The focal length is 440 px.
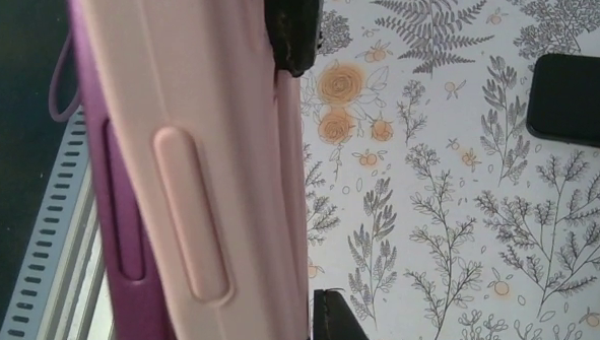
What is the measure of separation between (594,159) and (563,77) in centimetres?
6.6

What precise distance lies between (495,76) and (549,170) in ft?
0.278

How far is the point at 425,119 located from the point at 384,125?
0.033 metres

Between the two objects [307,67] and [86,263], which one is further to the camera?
[86,263]

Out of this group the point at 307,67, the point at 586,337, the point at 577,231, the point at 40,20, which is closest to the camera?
the point at 307,67

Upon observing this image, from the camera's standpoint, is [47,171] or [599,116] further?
[47,171]

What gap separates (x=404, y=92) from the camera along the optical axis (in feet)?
1.186

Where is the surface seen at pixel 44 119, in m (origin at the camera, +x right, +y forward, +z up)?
(-0.266, 0.446, 0.053)

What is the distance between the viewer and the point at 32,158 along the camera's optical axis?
432 mm

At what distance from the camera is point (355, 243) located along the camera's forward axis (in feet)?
1.086

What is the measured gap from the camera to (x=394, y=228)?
0.327 metres

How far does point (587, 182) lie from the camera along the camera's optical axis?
30.5 centimetres

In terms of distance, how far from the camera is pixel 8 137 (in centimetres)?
45.0

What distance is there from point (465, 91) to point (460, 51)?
3.8 centimetres

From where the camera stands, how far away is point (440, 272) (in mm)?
309

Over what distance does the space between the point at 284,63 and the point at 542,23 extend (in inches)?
14.32

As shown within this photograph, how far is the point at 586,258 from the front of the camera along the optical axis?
290 millimetres

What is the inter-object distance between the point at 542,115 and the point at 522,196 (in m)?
0.064

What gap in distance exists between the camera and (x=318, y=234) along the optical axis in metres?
0.341

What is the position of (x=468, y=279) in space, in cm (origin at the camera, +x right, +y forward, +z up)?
(11.7, 30.3, -7.6)

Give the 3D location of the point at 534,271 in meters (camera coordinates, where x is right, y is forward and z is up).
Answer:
(0.158, 0.295, -0.068)

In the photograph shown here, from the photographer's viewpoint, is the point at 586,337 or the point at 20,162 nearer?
the point at 586,337

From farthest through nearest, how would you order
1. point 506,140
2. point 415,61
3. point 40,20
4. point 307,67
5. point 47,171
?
point 40,20
point 47,171
point 415,61
point 506,140
point 307,67
